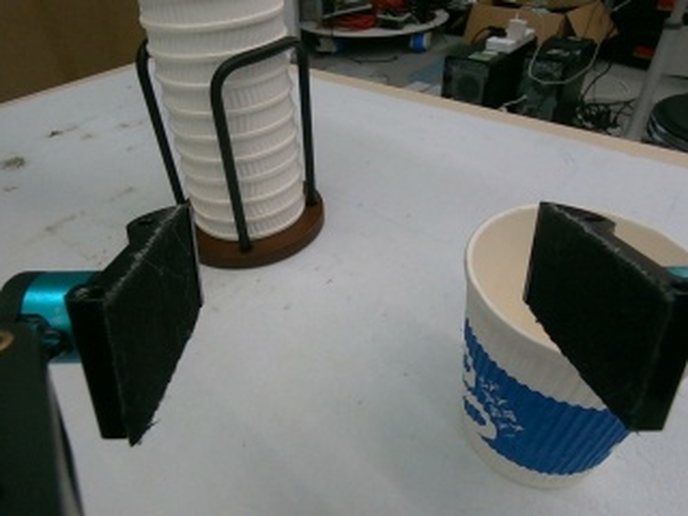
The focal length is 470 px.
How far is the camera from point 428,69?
2580mm

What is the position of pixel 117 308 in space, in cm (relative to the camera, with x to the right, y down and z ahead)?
(-3.5, 0.8, 7.0)

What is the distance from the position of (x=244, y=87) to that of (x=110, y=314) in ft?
0.669

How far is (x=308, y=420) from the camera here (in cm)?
21.2

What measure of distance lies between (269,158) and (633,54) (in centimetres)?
291.1

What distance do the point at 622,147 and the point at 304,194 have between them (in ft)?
0.936

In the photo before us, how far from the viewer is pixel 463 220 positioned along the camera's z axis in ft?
1.089

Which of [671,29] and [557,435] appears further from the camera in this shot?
[671,29]

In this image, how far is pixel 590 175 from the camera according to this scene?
0.376 m

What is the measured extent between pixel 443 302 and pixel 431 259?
3.9 centimetres

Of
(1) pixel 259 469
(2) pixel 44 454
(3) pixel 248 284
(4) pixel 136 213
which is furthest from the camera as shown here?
(4) pixel 136 213

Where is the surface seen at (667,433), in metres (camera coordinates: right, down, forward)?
(0.139, 0.076, 0.205)

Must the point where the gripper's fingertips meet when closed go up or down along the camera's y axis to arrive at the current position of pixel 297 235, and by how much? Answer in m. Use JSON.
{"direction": "up", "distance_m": 0.023}

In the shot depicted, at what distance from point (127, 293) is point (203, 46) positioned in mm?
192

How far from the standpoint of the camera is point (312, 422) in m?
0.211

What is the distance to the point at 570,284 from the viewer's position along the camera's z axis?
97 mm

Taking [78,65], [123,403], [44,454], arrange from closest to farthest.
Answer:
[44,454], [123,403], [78,65]

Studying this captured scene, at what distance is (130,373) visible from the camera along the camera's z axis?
0.073 metres

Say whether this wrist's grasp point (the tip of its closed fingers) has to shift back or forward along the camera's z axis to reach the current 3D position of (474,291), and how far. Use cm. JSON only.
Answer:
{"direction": "forward", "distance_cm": 3.8}

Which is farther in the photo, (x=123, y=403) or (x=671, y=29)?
(x=671, y=29)

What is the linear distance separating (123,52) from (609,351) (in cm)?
218.5

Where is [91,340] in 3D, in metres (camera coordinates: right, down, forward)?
(-0.038, 0.012, 0.068)

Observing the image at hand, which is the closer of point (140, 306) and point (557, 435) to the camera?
point (140, 306)

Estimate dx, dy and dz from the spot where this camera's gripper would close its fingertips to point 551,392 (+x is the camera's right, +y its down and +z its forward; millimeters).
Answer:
(58, 32, 29)

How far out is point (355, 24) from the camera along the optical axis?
9.398 ft

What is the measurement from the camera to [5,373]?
0.058m

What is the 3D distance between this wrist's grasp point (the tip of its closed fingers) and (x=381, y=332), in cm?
14.5
